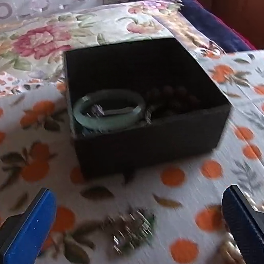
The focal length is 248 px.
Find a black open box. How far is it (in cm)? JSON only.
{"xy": [152, 140], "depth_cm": 18.6}
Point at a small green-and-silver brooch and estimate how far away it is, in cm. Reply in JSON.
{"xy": [130, 227], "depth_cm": 17.5}
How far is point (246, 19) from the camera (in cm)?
148.6
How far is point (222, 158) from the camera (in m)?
0.222
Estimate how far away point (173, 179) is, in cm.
20.6
